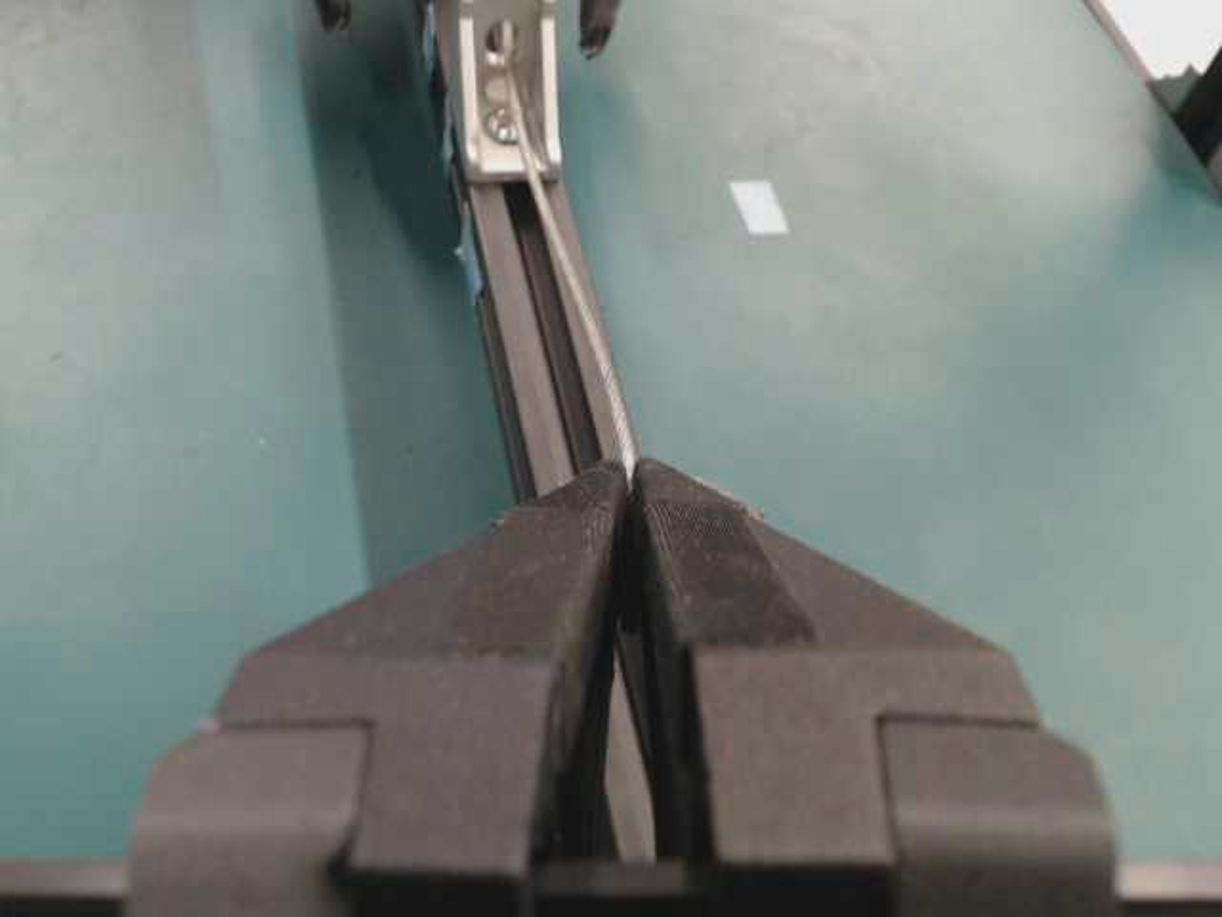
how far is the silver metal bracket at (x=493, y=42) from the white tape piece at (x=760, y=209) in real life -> about 87mm
